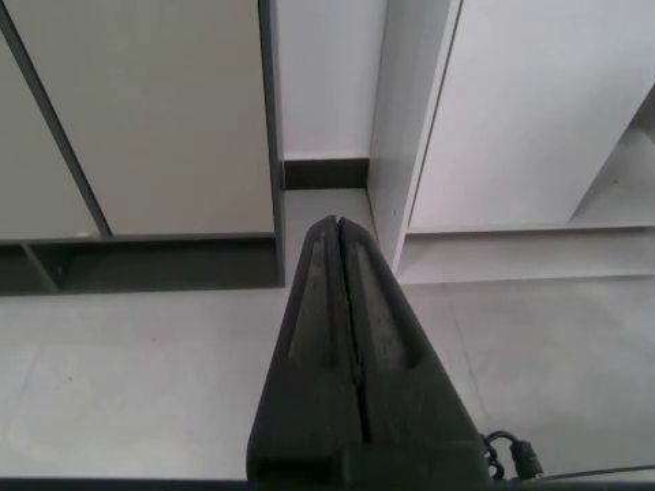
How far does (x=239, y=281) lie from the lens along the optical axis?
0.700 meters

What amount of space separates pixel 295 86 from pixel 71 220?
1.320 feet

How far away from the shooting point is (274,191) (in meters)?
0.570

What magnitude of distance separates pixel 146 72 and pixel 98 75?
48 mm

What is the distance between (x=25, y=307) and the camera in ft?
2.182

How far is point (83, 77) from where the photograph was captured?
0.434 meters

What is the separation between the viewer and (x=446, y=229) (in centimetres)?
64.0

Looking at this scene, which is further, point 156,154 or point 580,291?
point 580,291

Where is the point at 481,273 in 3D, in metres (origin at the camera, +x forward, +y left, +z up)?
(0.733, -0.247, -0.046)

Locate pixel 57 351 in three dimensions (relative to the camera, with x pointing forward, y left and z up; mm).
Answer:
(624, 394, -155)

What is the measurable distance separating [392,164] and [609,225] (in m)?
0.323

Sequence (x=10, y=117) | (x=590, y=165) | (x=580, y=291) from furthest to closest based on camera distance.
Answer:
(x=580, y=291), (x=590, y=165), (x=10, y=117)

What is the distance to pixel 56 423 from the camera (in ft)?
1.834

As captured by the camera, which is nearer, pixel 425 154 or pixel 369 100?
pixel 425 154

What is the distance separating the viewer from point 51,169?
1.658 ft

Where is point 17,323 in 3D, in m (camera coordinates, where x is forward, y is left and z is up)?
(0.646, 0.473, -0.120)

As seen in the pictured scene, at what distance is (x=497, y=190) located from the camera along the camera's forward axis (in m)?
0.594

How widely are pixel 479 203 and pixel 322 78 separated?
32.6 cm

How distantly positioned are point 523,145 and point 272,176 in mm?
303

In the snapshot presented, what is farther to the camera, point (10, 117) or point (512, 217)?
point (512, 217)

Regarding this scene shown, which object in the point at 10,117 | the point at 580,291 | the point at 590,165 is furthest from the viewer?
the point at 580,291

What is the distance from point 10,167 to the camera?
497mm
